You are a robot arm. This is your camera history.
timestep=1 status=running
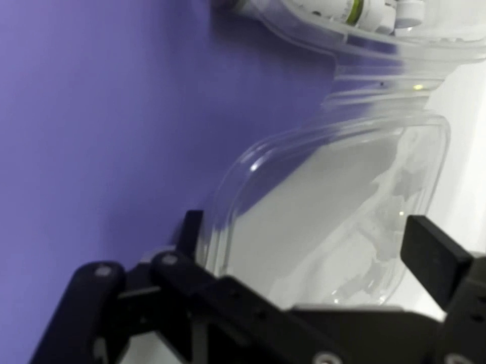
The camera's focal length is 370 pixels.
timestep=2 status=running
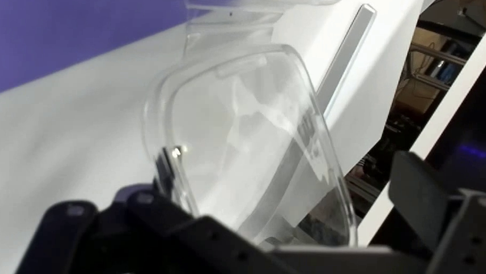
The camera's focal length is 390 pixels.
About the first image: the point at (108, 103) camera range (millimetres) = 137
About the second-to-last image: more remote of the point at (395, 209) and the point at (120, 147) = point at (395, 209)
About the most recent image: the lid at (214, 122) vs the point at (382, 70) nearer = lid at (214, 122)
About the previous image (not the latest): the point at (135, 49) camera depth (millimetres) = 140
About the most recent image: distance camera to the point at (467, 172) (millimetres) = 391
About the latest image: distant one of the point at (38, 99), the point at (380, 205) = point at (380, 205)
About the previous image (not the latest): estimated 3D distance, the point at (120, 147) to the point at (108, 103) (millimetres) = 17
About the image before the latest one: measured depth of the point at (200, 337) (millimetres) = 97
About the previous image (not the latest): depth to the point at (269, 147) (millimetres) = 187
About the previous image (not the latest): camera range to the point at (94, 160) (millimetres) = 137
